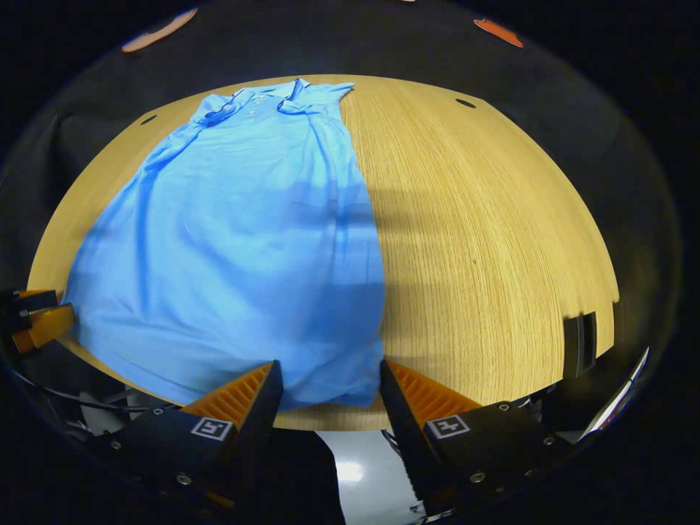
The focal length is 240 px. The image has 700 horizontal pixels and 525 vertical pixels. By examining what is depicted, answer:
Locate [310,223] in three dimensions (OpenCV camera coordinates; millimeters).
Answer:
(-30, -34, 173)

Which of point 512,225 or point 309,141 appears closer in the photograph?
point 512,225

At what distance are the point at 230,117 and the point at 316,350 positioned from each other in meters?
0.387

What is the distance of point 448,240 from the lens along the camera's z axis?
0.180 meters

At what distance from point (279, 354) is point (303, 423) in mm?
60

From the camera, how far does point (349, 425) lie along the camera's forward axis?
120 mm

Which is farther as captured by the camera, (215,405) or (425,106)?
(425,106)

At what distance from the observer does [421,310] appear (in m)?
0.152

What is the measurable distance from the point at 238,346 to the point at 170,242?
12.1 centimetres

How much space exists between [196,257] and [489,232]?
0.255 metres

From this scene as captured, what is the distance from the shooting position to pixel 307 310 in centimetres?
14.5

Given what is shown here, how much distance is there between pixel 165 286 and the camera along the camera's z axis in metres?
0.141

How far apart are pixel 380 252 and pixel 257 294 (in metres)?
0.095

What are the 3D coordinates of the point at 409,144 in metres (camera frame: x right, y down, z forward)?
(0.076, -0.161, 0.244)

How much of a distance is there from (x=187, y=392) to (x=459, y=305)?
0.210m

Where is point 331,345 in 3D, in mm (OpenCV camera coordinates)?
(-11, 58, 136)

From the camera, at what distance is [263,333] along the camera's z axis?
0.137 m

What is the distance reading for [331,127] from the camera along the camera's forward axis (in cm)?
23.6

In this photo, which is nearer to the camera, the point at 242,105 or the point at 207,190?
the point at 207,190

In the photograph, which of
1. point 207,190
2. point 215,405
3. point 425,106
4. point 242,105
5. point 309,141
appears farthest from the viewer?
point 425,106

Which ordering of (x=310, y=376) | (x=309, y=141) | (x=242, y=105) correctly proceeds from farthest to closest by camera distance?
1. (x=242, y=105)
2. (x=309, y=141)
3. (x=310, y=376)

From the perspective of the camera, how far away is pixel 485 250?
0.180 meters

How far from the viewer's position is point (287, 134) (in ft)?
0.769
